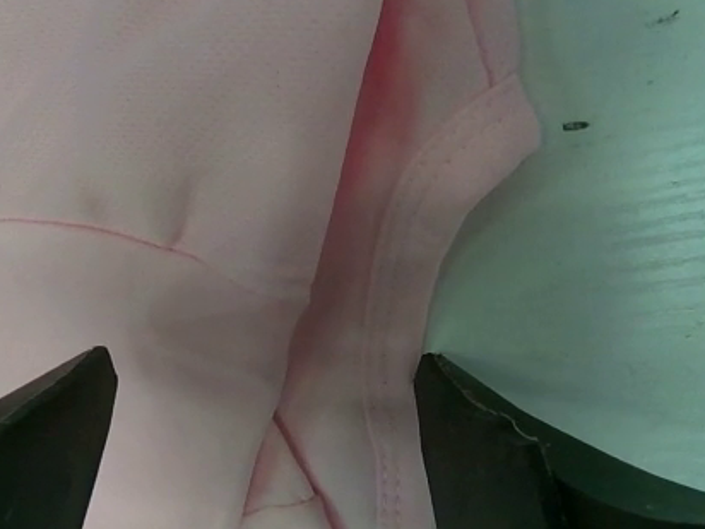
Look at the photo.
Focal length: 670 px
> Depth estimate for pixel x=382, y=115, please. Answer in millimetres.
about 132 mm
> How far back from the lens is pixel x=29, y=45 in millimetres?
about 145 mm
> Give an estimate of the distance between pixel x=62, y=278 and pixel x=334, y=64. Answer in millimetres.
about 85 mm
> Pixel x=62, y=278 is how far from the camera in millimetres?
about 159 mm
